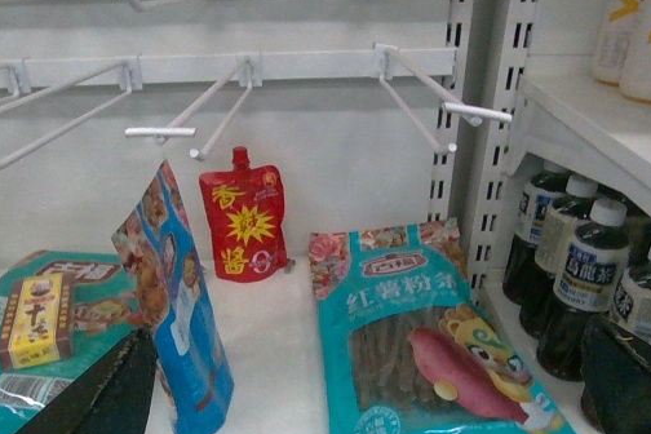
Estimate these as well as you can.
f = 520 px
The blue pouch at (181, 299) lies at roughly 43 cm from the camera.
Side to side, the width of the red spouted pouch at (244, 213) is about 9 cm.
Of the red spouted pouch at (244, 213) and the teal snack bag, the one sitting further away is the red spouted pouch.
